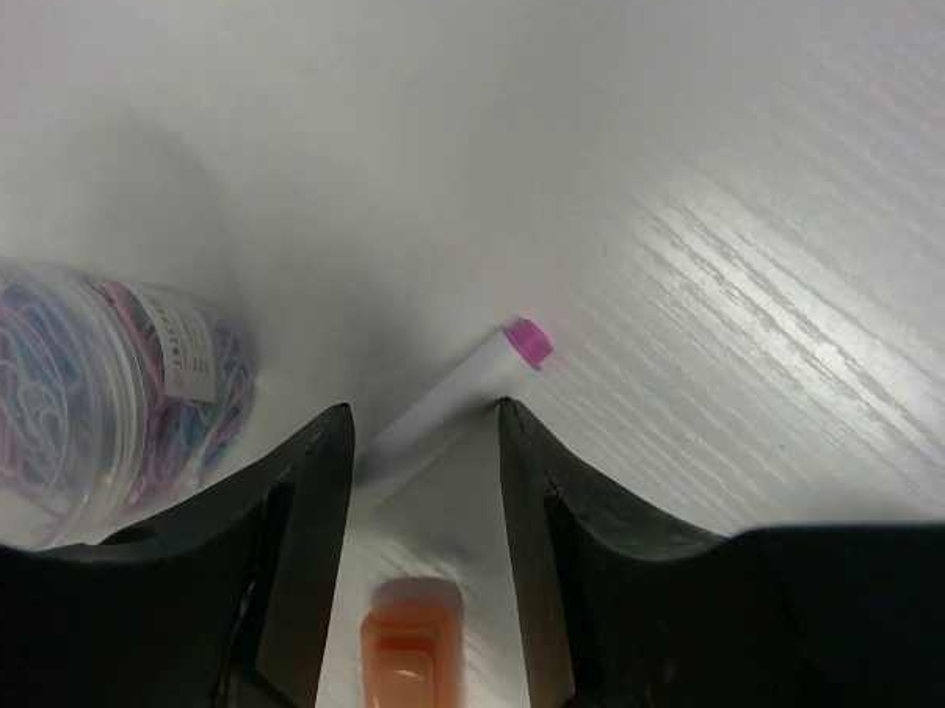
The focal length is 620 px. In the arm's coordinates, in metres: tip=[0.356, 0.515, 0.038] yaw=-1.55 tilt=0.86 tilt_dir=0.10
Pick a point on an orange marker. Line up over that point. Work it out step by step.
Orange marker: at (409, 644)
Going straight down, the gripper lands at: (424, 416)
Gap right in the picture ~ -0.003 m
Gap up in the picture ~ -0.053 m
Picture right, in the arm's axes = (cos(yaw), sin(yaw)) = (cos(-1.55), sin(-1.55)) = (0.021, -1.000)
Picture up, in the arm's axes = (-sin(yaw), cos(yaw)) = (1.000, 0.021)
Move = gap right * picture right + gap up * picture up = -0.003 * (0.021, -1.000) + (-0.053) * (1.000, 0.021) = (-0.053, 0.002) m
New position = tip + move = (0.356, 0.515) + (-0.053, 0.002) = (0.303, 0.517) m
Distance to move = sqrt((-0.053)**2 + 0.002**2) = 0.053 m
Lined up already (within 0.02 m)? 0.053 >= 0.02, so no
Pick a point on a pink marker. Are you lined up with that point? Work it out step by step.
Pink marker: at (500, 367)
Going straight down, the gripper lands at: (424, 416)
Gap right in the picture ~ 0.018 m
Gap up in the picture ~ 0.012 m
Picture right, in the arm's axes = (cos(yaw), sin(yaw)) = (cos(-1.55), sin(-1.55)) = (0.021, -1.000)
Picture up, in the arm's axes = (-sin(yaw), cos(yaw)) = (1.000, 0.021)
Move = gap right * picture right + gap up * picture up = 0.018 * (0.021, -1.000) + 0.012 * (1.000, 0.021) = (0.012, -0.018) m
New position = tip + move = (0.356, 0.515) + (0.012, -0.018) = (0.368, 0.497) m
Distance to move = sqrt(0.012**2 + (-0.018)**2) = 0.022 m
Lined up (within 0.02 m)? 0.022 >= 0.02, so no
